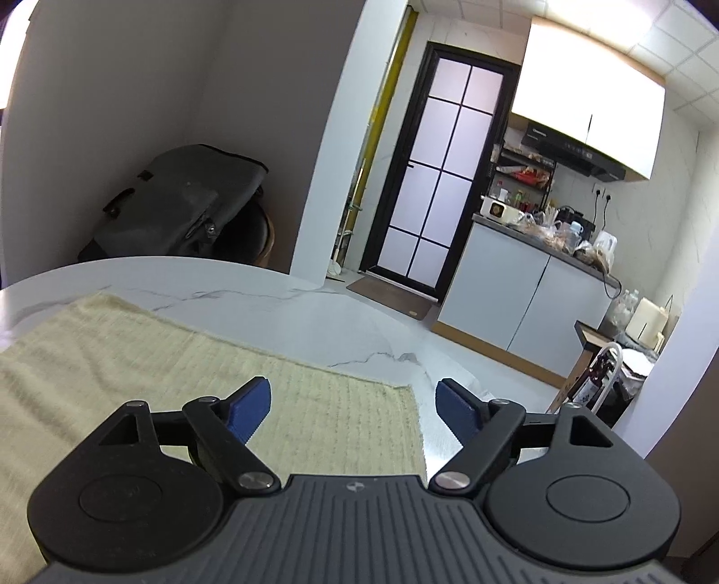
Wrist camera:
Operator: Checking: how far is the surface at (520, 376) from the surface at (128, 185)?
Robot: approx 214 cm
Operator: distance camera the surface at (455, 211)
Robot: 231 cm, roughly.
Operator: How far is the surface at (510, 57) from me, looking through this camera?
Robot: It's about 174 cm away.
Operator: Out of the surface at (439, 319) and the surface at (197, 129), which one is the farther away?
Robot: The more distant is the surface at (439, 319).
